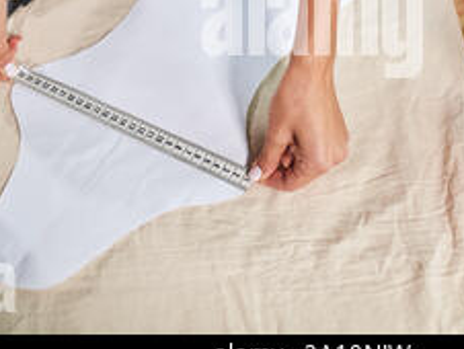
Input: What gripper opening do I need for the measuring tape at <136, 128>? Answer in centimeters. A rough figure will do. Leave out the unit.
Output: 2
